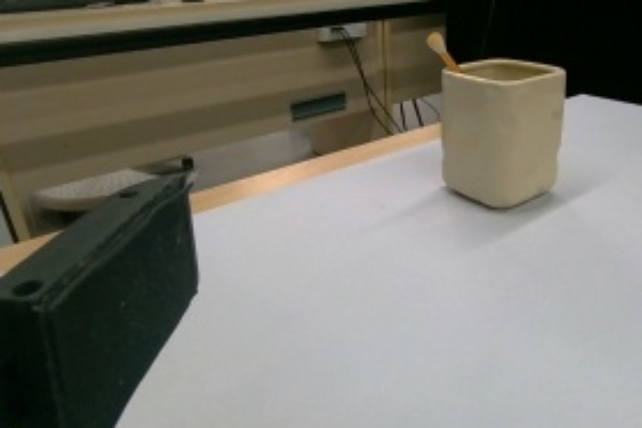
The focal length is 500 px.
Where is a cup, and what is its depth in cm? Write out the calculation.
Pixel: (502, 97)
Endpoints: (442, 134), (560, 134)
Span in pixels = 560 - 442 = 118 px
Actual span ≈ 9.5 cm
Distance = focal length · actual span / span in pixels = 500 · 9.5 / 118 = 40.3 cm
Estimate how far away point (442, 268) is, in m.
0.338
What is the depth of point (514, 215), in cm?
40.3
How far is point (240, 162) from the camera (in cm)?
216.1
